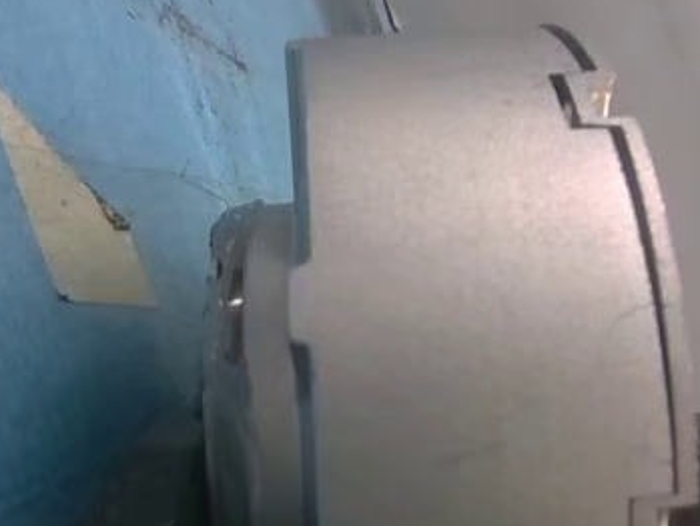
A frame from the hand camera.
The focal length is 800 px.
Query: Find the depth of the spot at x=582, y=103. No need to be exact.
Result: 7 centimeters
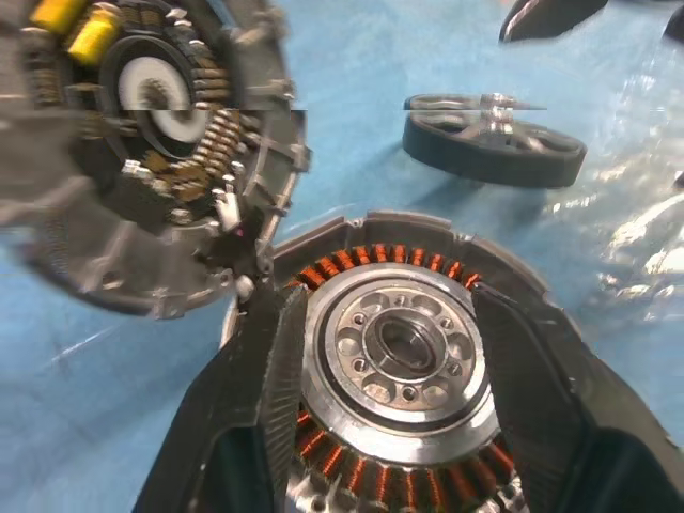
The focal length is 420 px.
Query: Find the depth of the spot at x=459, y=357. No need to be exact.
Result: 11 centimeters
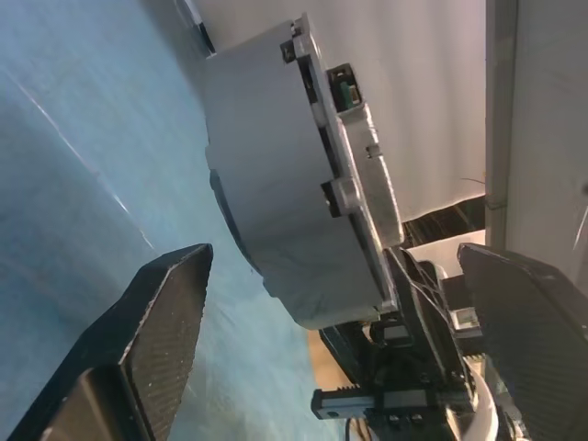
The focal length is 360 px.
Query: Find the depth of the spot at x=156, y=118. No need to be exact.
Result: 30 centimeters
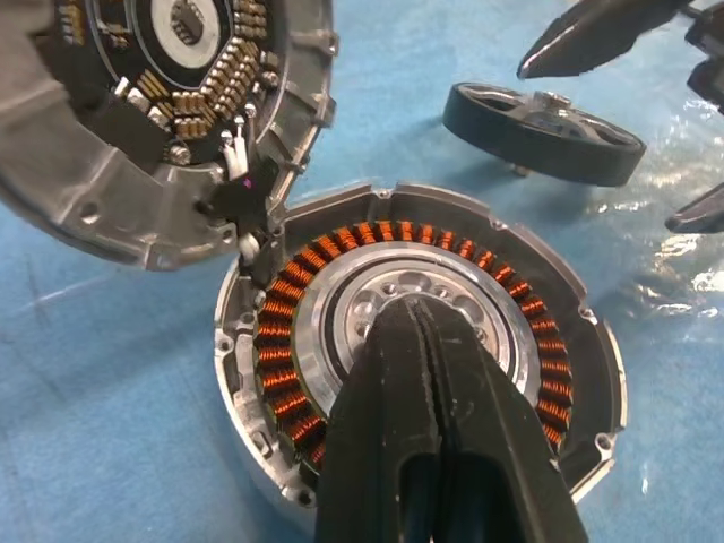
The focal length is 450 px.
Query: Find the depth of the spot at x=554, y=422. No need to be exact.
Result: 10 centimeters
